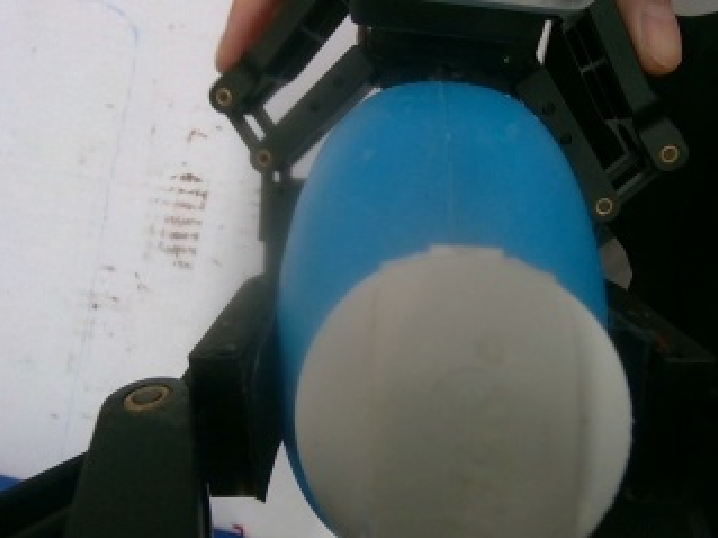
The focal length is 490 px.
> Would you say the white cap at (464, 395) lies more than 0.02 metres from where the camera is?
Yes
> How far into the scene is the surface at (284, 23), counting from the camera? Tell me briefly.
Maybe 0.15 metres.
> Which object, the surface at (142, 248) or the bottle at (442, 190), has more distance to the camera? Tell me briefly.
That would be the surface at (142, 248).
> Now determine: the surface at (370, 241) or the surface at (1, 284), which is farther from the camera? Tell me briefly.
The more distant is the surface at (1, 284).
